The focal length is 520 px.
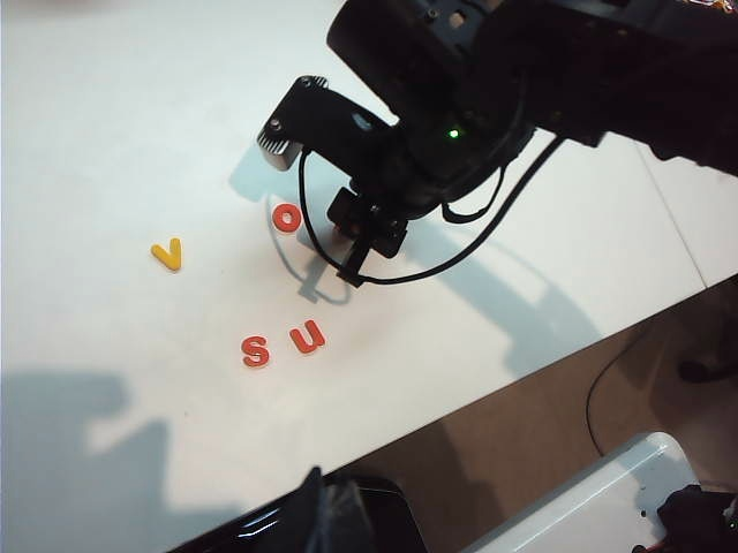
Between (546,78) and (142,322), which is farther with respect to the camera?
(142,322)

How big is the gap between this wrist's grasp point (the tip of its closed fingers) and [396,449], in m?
1.130

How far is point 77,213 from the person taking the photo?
400 millimetres

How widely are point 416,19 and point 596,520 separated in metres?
0.458

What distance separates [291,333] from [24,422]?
7.47 inches

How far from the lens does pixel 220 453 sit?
0.388 meters

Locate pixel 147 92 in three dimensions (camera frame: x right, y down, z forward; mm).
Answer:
(-196, -157, 445)

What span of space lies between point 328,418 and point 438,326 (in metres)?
0.130

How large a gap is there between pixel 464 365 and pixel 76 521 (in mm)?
316

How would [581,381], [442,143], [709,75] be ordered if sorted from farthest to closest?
[581,381]
[442,143]
[709,75]

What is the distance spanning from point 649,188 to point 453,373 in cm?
35.3

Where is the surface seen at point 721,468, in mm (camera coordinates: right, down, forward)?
(959, 534, 1469)

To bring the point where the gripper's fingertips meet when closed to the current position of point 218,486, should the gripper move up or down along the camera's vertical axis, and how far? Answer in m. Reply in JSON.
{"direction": "down", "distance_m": 0.114}

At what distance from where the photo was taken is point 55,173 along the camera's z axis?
403mm

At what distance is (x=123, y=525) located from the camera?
1.168ft

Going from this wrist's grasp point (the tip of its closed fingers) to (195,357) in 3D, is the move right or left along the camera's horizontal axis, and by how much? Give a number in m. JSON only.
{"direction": "left", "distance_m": 0.131}

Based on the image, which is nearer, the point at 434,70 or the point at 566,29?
the point at 566,29

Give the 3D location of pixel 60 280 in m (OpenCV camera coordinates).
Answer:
(-0.232, 0.002, 0.383)

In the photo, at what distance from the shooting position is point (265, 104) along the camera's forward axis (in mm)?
480

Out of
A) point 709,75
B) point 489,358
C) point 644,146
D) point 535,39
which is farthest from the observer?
point 644,146

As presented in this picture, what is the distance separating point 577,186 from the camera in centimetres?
58.4

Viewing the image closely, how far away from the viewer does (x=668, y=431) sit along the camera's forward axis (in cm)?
144.2

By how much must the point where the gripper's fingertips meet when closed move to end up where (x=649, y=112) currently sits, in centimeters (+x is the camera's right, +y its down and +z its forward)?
(12.0, -10.6, 12.0)

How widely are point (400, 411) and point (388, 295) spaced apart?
10.1cm

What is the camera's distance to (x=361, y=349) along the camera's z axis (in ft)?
1.464

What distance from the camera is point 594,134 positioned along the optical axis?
23.4 centimetres

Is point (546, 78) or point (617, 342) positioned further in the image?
point (617, 342)
